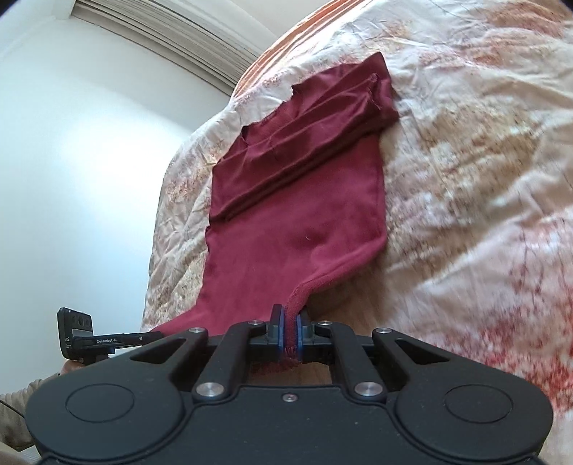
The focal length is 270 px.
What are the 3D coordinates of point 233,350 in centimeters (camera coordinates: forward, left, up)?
(7.4, 1.6, -3.5)

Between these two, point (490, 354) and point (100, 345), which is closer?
point (490, 354)

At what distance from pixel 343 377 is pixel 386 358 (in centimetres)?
1.9

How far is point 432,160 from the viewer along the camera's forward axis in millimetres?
246

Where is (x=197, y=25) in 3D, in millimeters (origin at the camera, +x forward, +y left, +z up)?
(1866, 834, 1959)

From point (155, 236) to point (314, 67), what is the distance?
0.719 m

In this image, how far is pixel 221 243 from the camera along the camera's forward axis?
0.442 meters

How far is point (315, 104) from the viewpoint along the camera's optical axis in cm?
40.9

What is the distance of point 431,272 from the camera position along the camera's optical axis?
0.213 meters

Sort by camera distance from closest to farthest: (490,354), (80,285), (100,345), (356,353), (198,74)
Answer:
(356,353)
(490,354)
(100,345)
(80,285)
(198,74)

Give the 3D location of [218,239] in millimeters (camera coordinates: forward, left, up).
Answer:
(457, 118, -11)

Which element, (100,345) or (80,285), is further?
(80,285)

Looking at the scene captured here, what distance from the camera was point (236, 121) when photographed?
26.39 inches

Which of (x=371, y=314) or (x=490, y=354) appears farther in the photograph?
(x=371, y=314)

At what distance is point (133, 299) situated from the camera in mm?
1414

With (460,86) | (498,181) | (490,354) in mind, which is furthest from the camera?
(460,86)

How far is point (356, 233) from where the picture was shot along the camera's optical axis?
281 millimetres

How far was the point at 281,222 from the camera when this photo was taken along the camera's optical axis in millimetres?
373

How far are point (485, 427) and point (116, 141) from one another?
216.6 centimetres

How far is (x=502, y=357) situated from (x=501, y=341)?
13 mm

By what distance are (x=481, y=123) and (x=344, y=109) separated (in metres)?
0.204

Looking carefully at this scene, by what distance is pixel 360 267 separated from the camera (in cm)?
25.2

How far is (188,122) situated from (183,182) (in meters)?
1.704
